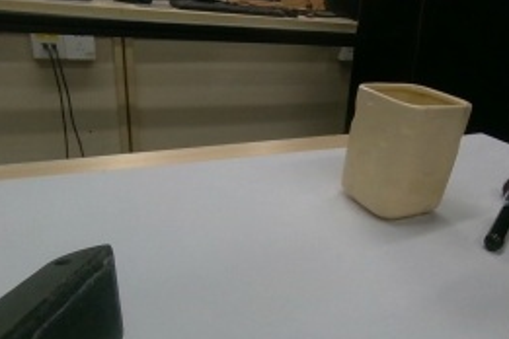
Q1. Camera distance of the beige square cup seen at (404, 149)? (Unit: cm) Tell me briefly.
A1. The distance from the camera to the beige square cup seen at (404, 149) is 35.4 cm.

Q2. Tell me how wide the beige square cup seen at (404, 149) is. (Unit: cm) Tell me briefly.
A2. The breadth of the beige square cup seen at (404, 149) is about 9.8 cm.

